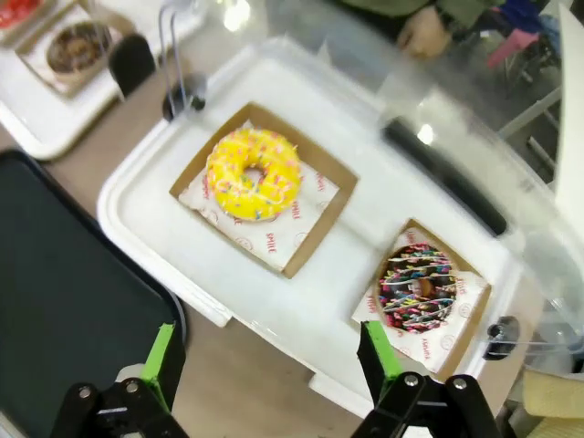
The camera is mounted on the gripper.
What's the z-distance of the spot at pixel (73, 375) from the camera? Tell me briefly. Maybe 10.6 inches.
What's the distance from my viewpoint to the spot at pixel (348, 195)? Tell me briefly. Its depth is about 12.9 inches.
Along the viewing direction, how far away is the spot at pixel (416, 247)? Tell me briefly. Maybe 12.5 inches.
How far from the camera would you say the spot at pixel (57, 51) is? Tell me briefly. Estimated at 12.0 inches.
